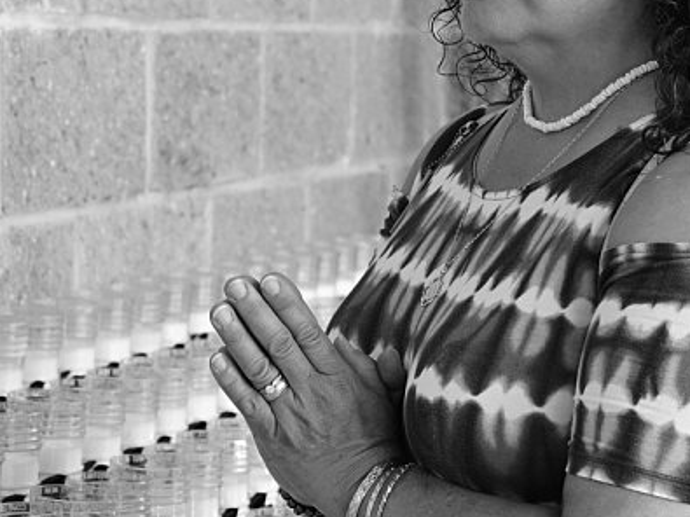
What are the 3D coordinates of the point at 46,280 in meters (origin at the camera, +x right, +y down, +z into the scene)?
(-0.50, 0.04, 3.33)

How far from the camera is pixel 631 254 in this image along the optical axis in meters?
1.67

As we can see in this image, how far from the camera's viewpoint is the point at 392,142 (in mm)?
5269

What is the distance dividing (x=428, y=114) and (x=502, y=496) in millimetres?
3770

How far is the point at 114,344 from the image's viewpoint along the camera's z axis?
298cm

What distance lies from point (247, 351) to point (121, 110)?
72.0 inches

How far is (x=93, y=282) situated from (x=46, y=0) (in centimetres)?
51

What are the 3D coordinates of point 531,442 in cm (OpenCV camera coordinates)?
(16, 16, 176)

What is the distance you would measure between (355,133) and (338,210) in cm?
23

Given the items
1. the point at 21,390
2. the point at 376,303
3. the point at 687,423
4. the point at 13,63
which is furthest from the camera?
the point at 13,63

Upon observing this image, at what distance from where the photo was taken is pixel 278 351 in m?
1.87

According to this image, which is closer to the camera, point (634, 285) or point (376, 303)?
point (634, 285)

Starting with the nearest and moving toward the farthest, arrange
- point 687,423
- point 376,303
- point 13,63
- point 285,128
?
point 687,423, point 376,303, point 13,63, point 285,128

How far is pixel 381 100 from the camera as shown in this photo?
5.17 m

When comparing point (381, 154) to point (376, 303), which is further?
point (381, 154)

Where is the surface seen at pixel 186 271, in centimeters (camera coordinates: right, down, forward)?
(-29, 2, 368)

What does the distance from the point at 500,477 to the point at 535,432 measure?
0.06 metres

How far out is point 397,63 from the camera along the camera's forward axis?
5.28 metres

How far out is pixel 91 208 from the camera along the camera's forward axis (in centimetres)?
353

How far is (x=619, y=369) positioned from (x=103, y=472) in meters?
1.04

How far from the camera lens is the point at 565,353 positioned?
1.75 meters

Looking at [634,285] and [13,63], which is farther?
[13,63]

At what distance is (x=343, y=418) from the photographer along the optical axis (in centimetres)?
188
